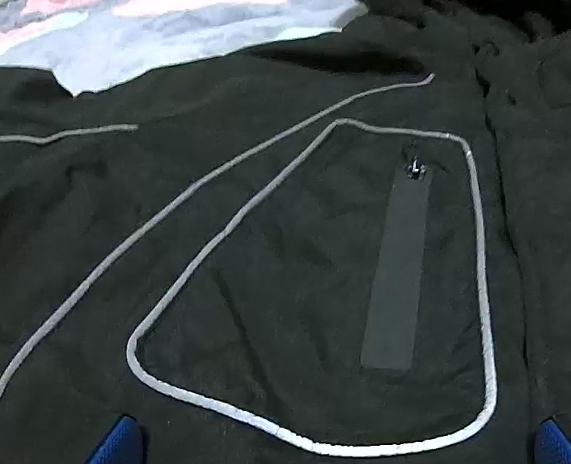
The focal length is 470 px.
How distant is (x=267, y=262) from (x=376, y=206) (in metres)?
0.053

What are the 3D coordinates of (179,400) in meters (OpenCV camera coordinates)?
(-0.030, 0.045, 0.120)

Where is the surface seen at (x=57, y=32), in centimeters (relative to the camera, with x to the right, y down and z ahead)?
(-31.4, -27.5, 54.2)

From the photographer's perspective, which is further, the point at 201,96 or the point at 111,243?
the point at 201,96

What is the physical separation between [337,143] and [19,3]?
1.000 metres

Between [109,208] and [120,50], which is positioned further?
[120,50]

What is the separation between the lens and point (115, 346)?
0.444 feet

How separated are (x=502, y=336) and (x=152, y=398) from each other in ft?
0.347

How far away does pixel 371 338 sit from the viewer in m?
0.135

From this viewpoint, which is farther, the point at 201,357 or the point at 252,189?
the point at 252,189

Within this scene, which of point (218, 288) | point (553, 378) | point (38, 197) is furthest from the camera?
point (38, 197)

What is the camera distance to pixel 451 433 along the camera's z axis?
10.7 cm

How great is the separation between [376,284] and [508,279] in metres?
0.047

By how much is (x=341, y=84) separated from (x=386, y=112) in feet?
0.149

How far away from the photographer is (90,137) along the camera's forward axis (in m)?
0.226

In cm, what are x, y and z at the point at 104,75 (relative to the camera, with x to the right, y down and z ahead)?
(-16.2, -14.0, 37.7)

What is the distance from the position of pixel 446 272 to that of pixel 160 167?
0.443 ft

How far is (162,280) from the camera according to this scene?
0.158 m

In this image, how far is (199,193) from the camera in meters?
0.196

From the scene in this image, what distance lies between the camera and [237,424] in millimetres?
114

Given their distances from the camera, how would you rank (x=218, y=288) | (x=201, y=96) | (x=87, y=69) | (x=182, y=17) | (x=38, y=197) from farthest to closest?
(x=182, y=17) → (x=87, y=69) → (x=201, y=96) → (x=38, y=197) → (x=218, y=288)

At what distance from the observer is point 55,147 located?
0.215 metres

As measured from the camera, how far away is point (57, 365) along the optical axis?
12.9 cm
